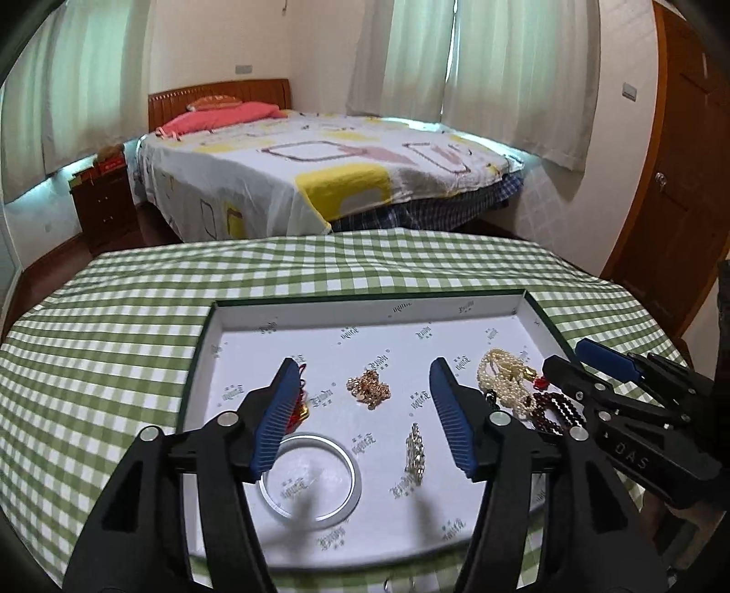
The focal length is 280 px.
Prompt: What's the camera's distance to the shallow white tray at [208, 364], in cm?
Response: 20.1 centimetres

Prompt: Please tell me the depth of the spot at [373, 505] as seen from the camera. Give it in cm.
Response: 14.3 centimetres

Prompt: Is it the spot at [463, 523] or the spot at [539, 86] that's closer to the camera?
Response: the spot at [463, 523]

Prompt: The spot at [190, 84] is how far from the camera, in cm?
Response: 144.8 centimetres

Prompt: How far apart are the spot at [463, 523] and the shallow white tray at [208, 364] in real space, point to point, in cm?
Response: 22.7 centimetres

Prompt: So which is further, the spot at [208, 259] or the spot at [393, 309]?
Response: the spot at [208, 259]

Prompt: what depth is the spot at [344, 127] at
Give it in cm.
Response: 117.0 centimetres

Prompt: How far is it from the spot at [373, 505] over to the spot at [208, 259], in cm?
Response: 34.5 centimetres

